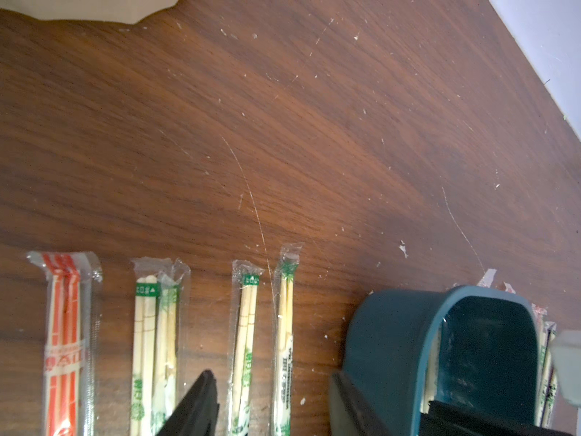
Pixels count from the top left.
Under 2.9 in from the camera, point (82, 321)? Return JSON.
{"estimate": false}
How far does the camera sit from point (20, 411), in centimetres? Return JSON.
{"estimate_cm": 8.8}
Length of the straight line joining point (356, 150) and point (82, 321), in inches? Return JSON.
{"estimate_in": 8.0}
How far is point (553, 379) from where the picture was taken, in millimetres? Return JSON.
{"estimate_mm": 427}
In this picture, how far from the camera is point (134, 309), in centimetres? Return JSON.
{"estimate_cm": 11.3}
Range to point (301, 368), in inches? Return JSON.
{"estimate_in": 6.4}
